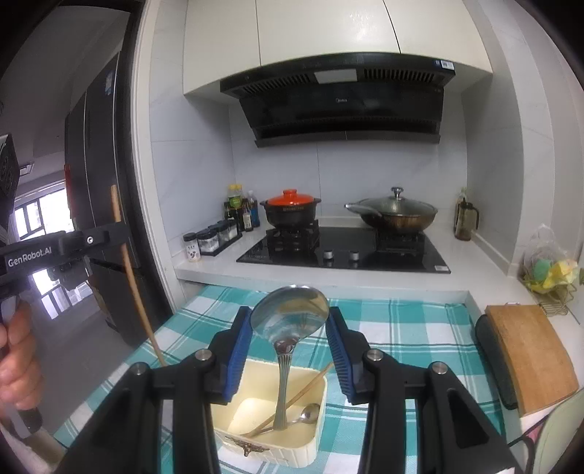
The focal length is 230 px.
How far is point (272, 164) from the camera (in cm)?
110.9
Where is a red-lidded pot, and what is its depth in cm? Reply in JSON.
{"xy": [291, 209], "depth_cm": 81.7}
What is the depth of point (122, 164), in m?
0.618
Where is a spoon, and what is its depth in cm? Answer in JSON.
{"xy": [292, 311], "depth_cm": 10.5}
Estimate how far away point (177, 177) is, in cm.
78.4
